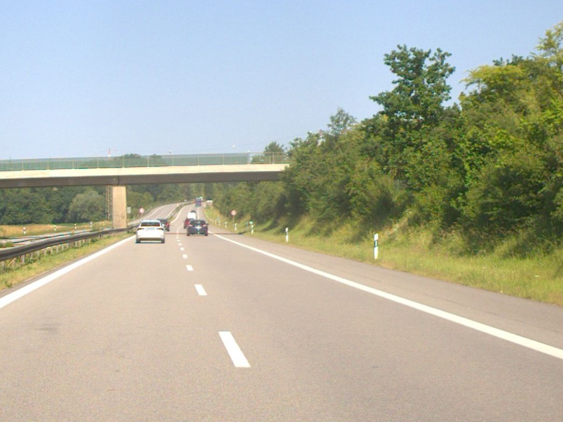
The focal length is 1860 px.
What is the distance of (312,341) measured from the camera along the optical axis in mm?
22921

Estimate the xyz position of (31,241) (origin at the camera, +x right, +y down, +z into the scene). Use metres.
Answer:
(-7.61, 0.90, 56.46)

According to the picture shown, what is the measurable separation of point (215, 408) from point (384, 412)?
1323 mm

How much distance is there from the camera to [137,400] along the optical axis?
609 inches

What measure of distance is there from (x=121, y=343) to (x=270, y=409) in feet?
24.9

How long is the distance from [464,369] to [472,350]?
8.81 ft

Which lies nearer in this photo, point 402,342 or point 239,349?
point 239,349

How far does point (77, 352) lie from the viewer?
68.0 feet

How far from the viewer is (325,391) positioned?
1625 cm

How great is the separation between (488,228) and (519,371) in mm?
47120

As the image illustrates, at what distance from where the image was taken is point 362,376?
17.7 meters

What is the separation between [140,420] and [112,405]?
1.11 m

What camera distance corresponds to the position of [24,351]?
20.7 m

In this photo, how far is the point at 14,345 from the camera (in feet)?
71.2

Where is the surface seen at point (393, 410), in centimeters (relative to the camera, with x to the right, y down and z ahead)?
(88, 156, 1465)

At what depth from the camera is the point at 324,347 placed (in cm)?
2168

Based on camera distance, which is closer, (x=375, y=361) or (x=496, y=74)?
(x=375, y=361)

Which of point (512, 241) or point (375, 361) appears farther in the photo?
point (512, 241)

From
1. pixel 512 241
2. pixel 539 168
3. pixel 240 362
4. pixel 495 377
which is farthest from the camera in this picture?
pixel 512 241

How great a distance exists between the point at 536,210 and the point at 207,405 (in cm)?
4579

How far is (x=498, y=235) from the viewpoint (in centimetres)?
6394

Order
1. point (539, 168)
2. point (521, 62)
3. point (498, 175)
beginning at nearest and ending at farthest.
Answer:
point (539, 168)
point (498, 175)
point (521, 62)

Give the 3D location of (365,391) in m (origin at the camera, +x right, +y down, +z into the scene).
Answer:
(0.74, 1.57, 16.31)
